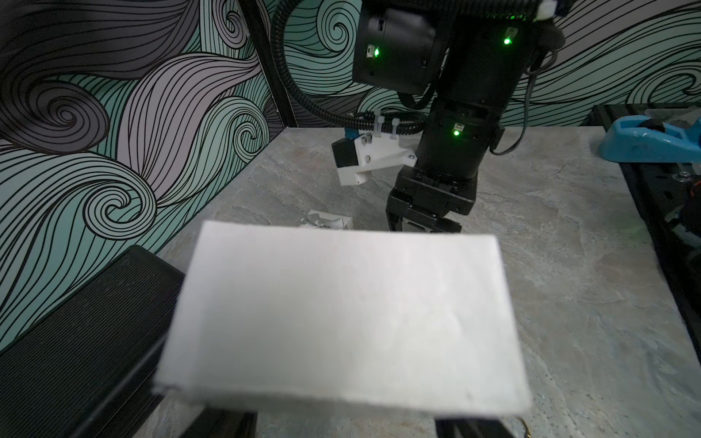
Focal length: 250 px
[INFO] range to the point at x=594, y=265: 28.2 centimeters
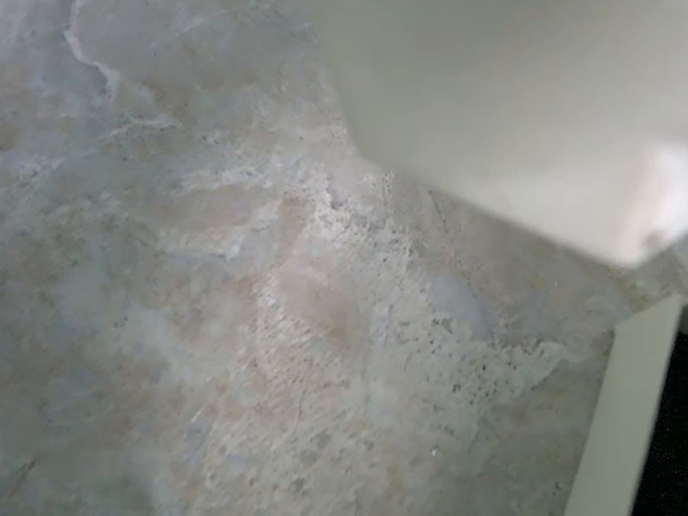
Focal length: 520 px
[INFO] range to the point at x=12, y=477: 13.7 centimeters
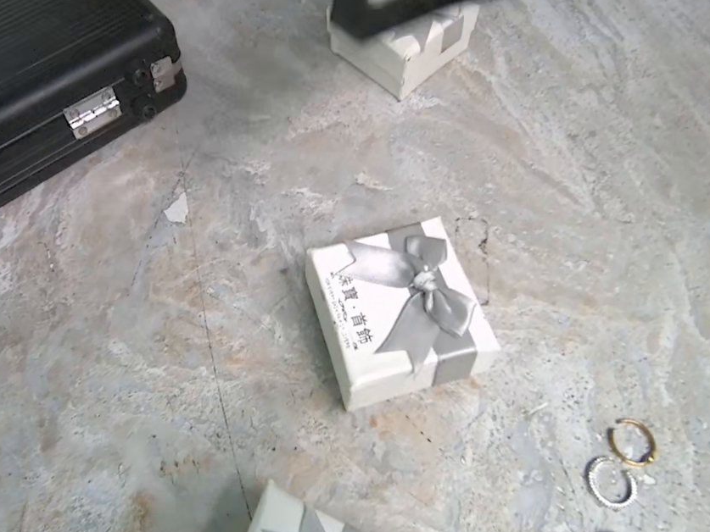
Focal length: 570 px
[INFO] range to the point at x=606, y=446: 29.3 centimeters
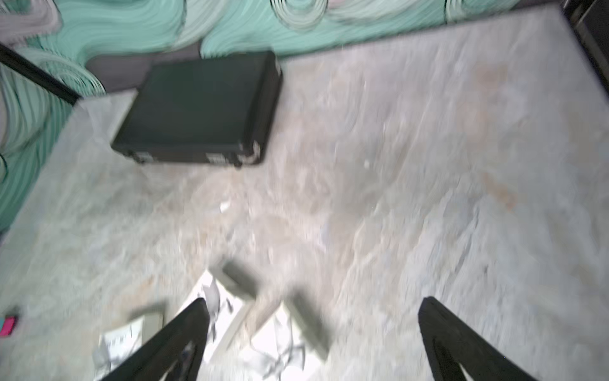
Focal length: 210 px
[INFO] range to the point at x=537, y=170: 27.9 centimeters
